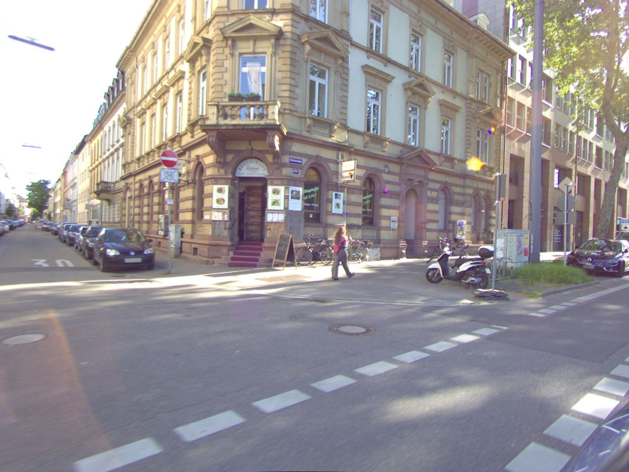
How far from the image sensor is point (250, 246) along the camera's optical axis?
15295 millimetres

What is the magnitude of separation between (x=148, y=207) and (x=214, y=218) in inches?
439

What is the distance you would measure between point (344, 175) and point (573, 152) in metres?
29.7

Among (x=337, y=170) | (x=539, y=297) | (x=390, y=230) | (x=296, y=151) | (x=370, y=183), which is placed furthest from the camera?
(x=370, y=183)

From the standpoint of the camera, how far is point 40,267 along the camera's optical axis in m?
13.1

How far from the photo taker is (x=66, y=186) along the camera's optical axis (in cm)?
7568

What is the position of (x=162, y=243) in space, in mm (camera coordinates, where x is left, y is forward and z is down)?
(8278, 20963, 403)

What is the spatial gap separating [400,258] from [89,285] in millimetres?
13450

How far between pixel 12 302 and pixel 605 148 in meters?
51.9

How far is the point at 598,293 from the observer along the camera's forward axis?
1062cm

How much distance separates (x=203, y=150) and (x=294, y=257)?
5.92 m

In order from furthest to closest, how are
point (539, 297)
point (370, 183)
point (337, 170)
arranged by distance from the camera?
point (370, 183) → point (337, 170) → point (539, 297)

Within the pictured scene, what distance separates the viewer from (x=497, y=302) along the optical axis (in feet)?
29.0

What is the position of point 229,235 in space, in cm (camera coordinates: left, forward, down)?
(334, 1515, -3)

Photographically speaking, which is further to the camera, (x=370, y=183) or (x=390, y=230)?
(x=370, y=183)

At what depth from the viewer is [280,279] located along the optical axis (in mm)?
11412

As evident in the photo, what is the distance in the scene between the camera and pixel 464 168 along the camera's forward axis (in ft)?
77.9

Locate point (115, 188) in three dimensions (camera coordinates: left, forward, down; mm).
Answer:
(16427, 31678, -3792)

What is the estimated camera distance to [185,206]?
58.3ft

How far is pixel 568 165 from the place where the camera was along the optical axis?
3657 cm

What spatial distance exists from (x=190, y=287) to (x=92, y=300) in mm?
2485

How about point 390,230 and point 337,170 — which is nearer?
point 337,170

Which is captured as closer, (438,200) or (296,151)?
(296,151)
